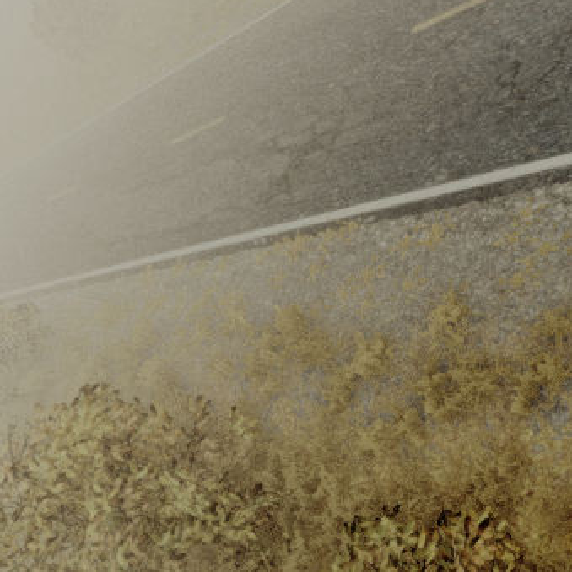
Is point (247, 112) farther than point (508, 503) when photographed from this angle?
Yes

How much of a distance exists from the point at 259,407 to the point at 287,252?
2.78 meters

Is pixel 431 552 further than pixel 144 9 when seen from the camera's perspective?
No

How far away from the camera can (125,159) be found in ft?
54.9

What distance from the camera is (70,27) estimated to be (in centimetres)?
2486

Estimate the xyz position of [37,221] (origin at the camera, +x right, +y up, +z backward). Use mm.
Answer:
(-8536, 2112, -19707)

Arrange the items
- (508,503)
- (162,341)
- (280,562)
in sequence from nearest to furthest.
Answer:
(508,503)
(280,562)
(162,341)

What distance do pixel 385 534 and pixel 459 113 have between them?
640 cm

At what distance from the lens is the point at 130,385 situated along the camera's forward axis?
1081cm

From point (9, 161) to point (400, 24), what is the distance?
23.4 meters

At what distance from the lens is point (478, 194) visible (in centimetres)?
745

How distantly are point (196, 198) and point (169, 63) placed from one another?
8509 mm

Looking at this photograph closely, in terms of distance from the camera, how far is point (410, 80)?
9371 mm

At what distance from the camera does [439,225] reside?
775 cm

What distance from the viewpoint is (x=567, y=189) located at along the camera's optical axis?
6604 millimetres

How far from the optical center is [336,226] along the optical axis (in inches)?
361

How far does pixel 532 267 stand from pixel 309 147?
5355 mm

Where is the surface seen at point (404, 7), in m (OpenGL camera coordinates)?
(2.27, 5.19, -10.55)

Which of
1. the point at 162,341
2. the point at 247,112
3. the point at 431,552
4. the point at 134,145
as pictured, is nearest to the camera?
the point at 431,552

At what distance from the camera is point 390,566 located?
3.98 metres

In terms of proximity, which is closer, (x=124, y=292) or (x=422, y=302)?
(x=422, y=302)

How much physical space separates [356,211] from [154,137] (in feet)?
29.9

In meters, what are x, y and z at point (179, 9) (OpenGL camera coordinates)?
(-3.70, 9.75, -20.56)
